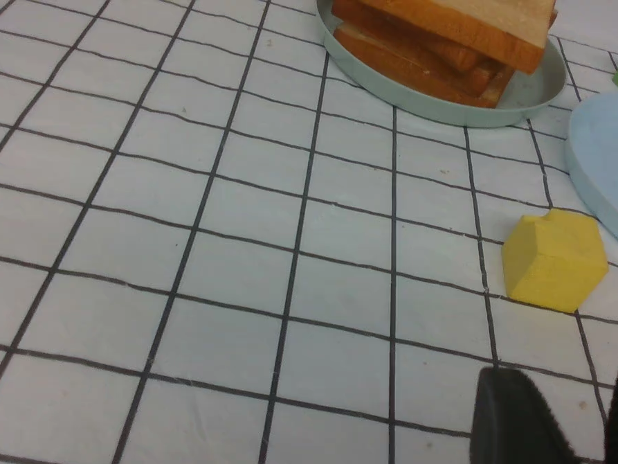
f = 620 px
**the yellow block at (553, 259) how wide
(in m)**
0.054 meters

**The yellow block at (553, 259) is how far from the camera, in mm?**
294 millimeters

